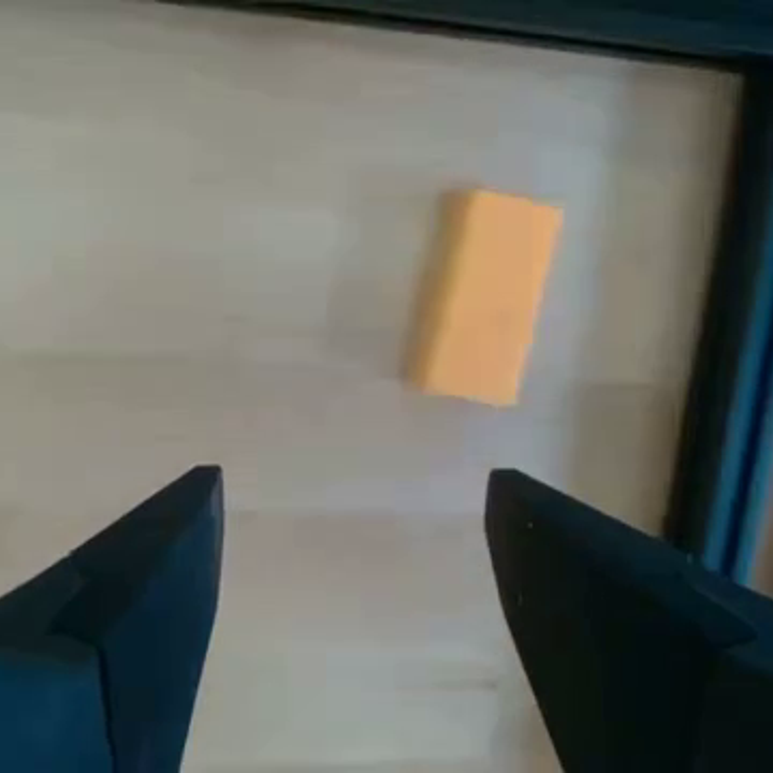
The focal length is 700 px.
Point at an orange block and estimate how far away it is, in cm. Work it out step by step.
Pixel: (479, 299)
Edges: (457, 395), (508, 195)
Span in the image = √((508 - 457)² + (395 - 195)²) = 206 px
Actual span ≈ 6.0 cm
Depth = focal length · actual span / span in the image = 700 · 6.0 / 206 = 20.4 cm
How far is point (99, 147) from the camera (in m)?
0.194
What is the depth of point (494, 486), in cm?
10.4
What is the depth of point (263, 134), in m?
0.199
